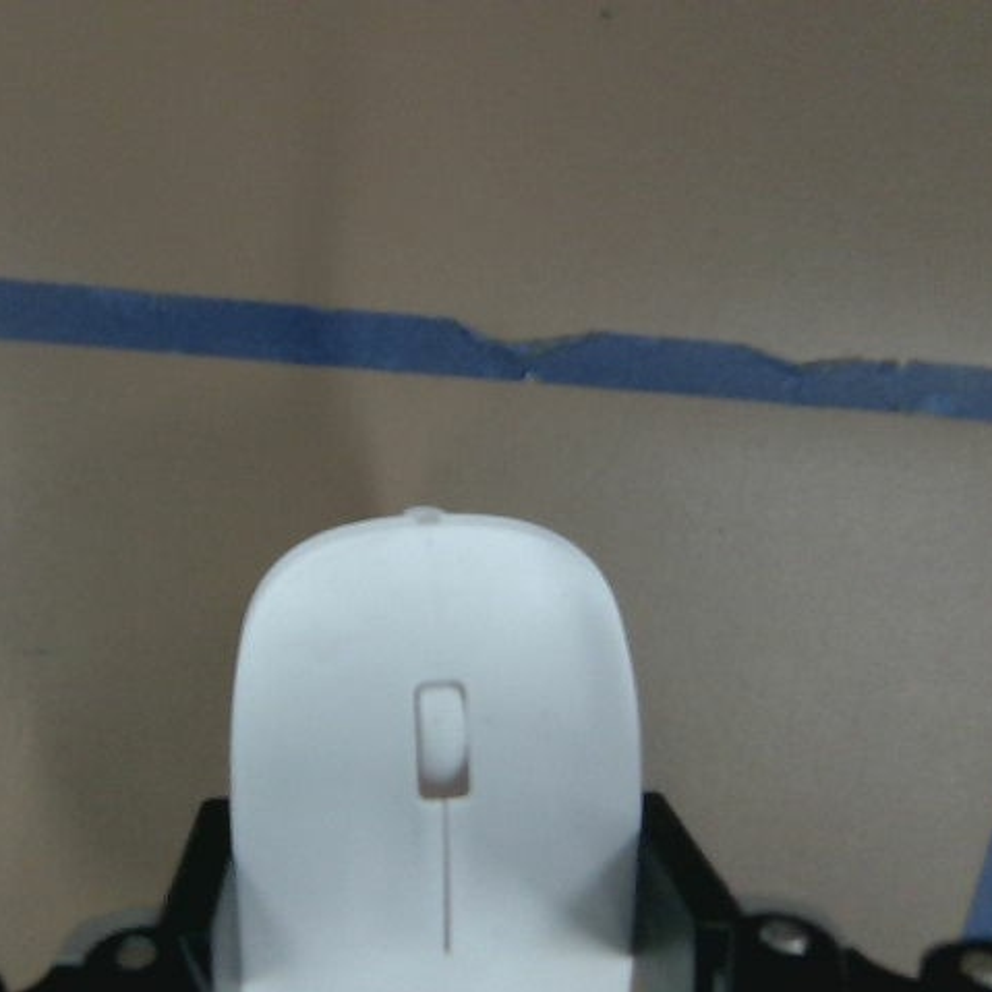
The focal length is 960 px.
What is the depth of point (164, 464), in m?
0.169
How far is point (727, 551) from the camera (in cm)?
18.4
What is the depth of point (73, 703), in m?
0.179
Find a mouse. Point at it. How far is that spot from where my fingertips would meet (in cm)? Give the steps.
Where the fingertips would meet: at (429, 843), depth ≈ 16.0 cm
Mouse: at (433, 723), depth ≈ 13.8 cm
Ahead = object depth − fingertip depth = 13.8 − 16.0 = -2.2 cm
Right of the fingertips ≈ -0.1 cm
Down from the fingertips ≈ -2.5 cm
Total distance = √(ahead² + right² + down²) = √((-2.2)² + (-0.1)² + (-2.5)²) = 3.3 cm
